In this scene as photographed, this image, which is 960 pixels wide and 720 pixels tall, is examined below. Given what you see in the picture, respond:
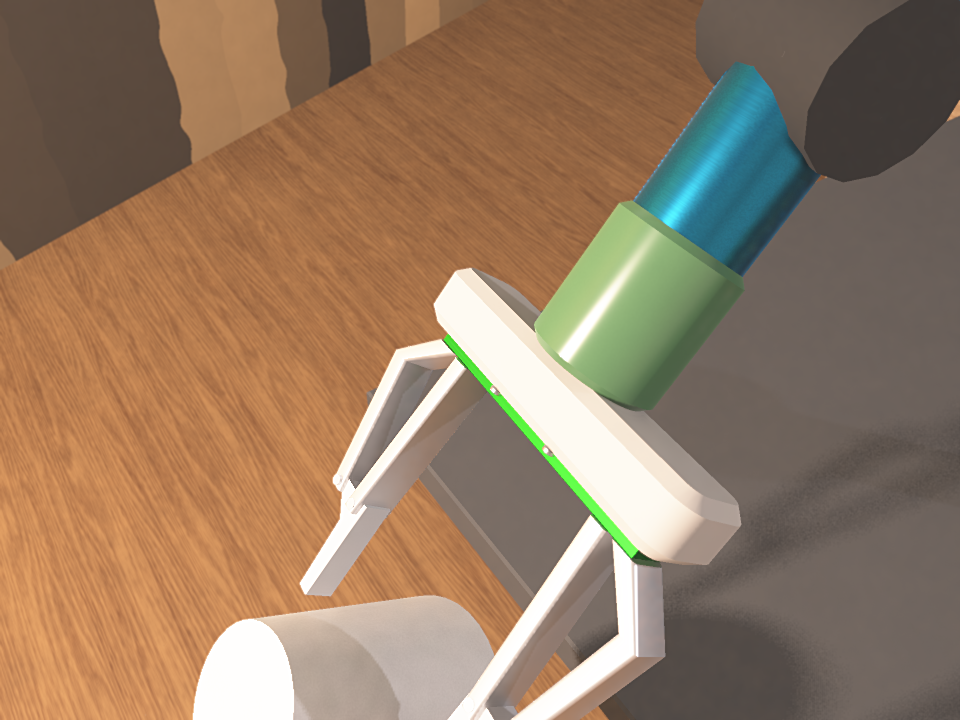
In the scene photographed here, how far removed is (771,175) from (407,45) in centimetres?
302.9

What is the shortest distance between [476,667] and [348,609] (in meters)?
0.056

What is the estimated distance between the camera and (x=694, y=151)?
0.854 feet

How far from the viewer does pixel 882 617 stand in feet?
1.637

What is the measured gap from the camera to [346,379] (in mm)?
1879

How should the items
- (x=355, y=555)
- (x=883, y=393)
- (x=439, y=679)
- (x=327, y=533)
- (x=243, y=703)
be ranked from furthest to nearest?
(x=327, y=533)
(x=883, y=393)
(x=355, y=555)
(x=439, y=679)
(x=243, y=703)

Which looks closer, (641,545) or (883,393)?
(641,545)

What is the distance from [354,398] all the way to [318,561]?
1496 mm

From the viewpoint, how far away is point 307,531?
1.598 m

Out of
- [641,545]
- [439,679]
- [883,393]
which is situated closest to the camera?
[641,545]

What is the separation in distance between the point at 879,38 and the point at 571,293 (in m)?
0.111

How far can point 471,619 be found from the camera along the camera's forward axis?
35.9 cm

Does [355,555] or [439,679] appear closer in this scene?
[439,679]

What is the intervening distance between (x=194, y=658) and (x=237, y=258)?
3.558ft

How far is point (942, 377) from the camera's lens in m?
0.639

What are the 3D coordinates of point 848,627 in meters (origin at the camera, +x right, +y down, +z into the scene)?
(0.214, 0.155, 0.494)

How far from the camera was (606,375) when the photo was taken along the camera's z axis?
26.8 cm

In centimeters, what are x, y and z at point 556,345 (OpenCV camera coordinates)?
(2.5, -0.5, 27.4)

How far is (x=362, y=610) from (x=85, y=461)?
1.567 m

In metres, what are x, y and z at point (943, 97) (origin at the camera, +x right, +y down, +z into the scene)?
(0.136, -0.077, 0.250)

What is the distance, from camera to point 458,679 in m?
0.331

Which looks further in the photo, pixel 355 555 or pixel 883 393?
pixel 883 393

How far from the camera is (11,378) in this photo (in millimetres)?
1877
